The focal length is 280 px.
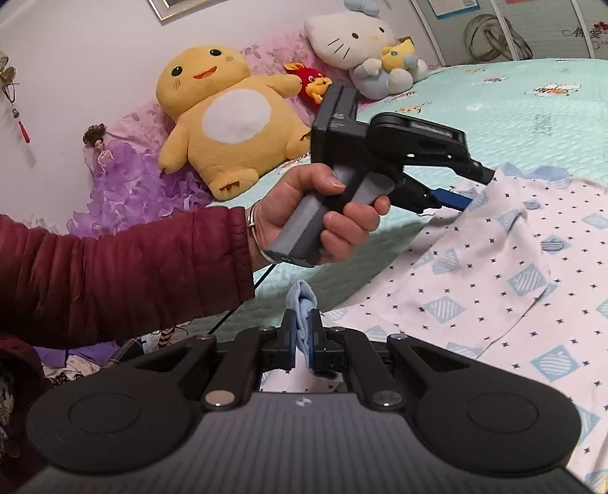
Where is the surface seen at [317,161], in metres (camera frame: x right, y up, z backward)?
(0.011, 0.077, -0.244)

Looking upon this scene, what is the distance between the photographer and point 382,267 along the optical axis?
0.299m

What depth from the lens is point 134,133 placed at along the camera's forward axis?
92.7 cm

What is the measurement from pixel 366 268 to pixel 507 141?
0.343 meters

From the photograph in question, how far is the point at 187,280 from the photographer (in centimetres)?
25.9

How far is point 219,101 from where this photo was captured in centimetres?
83.1

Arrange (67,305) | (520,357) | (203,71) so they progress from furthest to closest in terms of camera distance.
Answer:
(203,71), (67,305), (520,357)

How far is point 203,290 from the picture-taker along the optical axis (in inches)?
10.54

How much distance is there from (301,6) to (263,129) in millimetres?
1139

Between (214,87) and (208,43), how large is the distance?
22.26 inches

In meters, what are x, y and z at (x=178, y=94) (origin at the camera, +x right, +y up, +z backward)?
(-0.437, 0.529, -0.803)

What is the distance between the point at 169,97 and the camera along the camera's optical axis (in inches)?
31.88

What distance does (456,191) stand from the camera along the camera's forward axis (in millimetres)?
324

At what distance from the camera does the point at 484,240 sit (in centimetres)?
23.1

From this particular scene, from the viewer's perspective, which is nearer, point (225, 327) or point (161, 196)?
point (225, 327)

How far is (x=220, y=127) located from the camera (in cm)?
82.3

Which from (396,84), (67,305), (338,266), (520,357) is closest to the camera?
(520,357)

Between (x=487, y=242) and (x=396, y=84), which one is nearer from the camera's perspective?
(x=487, y=242)

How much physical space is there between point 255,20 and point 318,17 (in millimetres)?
371

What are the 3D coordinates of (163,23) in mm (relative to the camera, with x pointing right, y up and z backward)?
(-702, 1118, -940)

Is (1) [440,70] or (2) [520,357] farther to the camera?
(1) [440,70]

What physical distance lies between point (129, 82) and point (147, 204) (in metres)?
0.674

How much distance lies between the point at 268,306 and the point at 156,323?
13.9 cm
